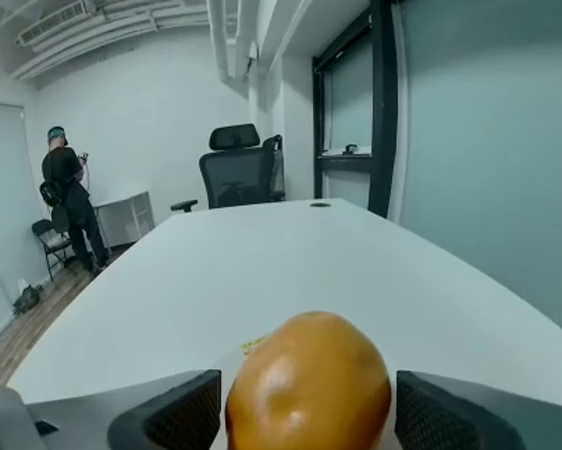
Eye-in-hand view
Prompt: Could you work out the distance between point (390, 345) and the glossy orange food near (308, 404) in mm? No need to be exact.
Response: roughly 126 millimetres

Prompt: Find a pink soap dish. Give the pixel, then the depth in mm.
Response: No pink soap dish in view, so I can't say.

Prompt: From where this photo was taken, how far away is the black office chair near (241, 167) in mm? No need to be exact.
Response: roughly 1489 millimetres

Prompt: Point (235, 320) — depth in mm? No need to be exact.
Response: roughly 201 millimetres

